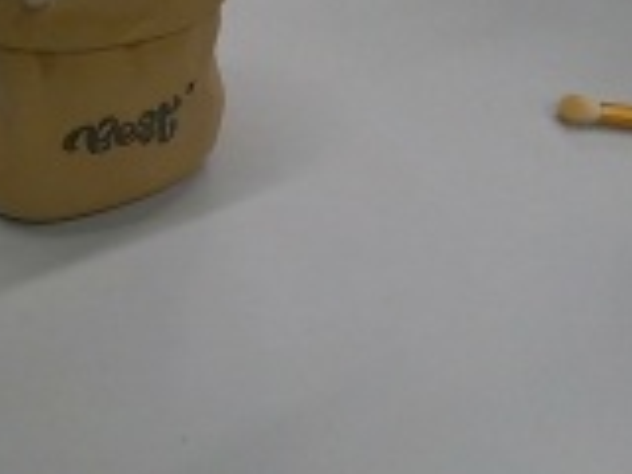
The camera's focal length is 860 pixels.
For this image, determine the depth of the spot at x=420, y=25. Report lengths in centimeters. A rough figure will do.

35 cm.

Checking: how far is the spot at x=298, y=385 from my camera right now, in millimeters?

221 mm.

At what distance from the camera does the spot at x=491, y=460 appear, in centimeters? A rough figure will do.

22 cm.

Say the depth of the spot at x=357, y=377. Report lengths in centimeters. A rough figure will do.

23 cm.

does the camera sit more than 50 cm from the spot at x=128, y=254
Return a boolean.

False

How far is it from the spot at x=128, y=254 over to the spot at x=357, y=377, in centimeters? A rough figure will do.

7 cm.

